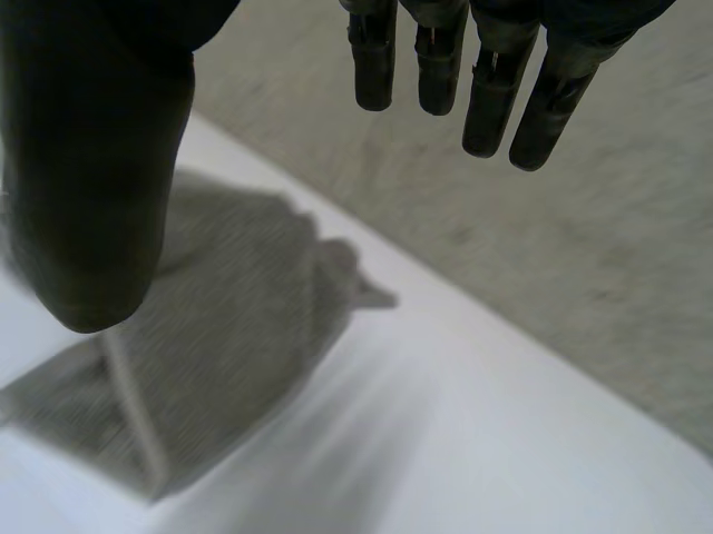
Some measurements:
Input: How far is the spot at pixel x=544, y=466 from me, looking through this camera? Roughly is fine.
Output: 18 inches
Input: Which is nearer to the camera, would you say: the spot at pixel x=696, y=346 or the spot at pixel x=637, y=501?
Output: The spot at pixel x=637, y=501
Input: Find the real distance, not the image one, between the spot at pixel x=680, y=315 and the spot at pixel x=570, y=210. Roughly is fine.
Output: 7 inches
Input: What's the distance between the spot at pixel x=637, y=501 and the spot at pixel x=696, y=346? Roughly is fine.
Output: 8 inches
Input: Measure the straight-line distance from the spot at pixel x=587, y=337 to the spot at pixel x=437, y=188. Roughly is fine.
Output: 12 inches
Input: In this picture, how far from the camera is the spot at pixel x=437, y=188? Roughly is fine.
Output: 25 inches
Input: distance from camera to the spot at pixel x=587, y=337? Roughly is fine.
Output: 24 inches
